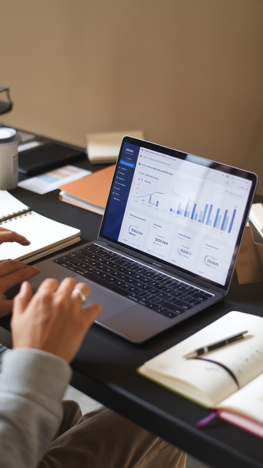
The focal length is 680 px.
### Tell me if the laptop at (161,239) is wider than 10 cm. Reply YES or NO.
YES.

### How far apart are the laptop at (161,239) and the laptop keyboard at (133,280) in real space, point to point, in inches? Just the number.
3.8

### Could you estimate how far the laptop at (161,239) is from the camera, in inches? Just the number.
48.3

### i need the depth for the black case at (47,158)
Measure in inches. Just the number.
69.1

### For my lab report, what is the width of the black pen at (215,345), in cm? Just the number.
1.0

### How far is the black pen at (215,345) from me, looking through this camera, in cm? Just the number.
101.2

